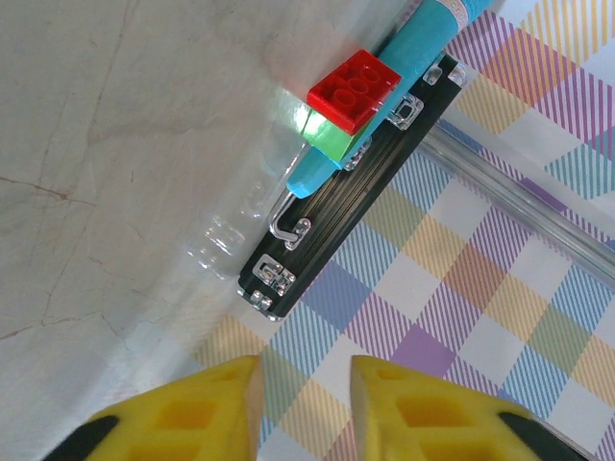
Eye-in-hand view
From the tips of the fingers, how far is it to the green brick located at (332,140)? It's 17.6 cm.
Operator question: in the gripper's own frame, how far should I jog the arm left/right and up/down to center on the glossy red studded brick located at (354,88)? You'd move 3.1 cm to the right and 5.0 cm up.
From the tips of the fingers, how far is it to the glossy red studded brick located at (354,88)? It's 18.4 cm.
